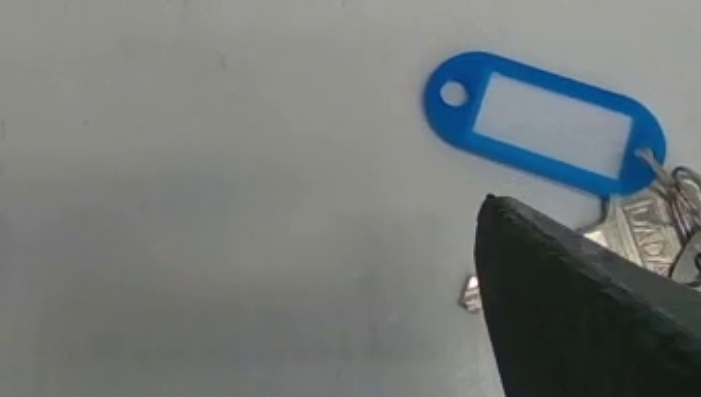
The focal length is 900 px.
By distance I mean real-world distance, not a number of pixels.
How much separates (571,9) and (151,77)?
8.2cm

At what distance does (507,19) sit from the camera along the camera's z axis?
0.177m

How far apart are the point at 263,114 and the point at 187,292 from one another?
36 mm

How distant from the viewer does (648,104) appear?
0.178 metres

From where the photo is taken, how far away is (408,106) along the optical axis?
0.172 m

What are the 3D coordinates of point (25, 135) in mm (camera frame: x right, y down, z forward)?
(-61, -12, 161)

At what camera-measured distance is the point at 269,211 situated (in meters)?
0.166

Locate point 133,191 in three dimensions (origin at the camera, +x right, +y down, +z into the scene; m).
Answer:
(-0.040, -0.001, 0.163)

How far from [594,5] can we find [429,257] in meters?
0.060

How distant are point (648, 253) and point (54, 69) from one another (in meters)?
0.115

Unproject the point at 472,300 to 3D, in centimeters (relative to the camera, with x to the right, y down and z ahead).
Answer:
(2.1, 1.8, 16.8)

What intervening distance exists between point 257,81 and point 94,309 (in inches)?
2.03

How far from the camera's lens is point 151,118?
165 mm

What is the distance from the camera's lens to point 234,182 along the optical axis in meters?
0.166

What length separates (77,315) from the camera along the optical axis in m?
0.159

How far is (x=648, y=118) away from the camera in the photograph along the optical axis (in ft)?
0.582

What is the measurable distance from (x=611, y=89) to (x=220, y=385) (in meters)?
0.091

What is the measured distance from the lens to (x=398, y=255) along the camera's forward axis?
168mm
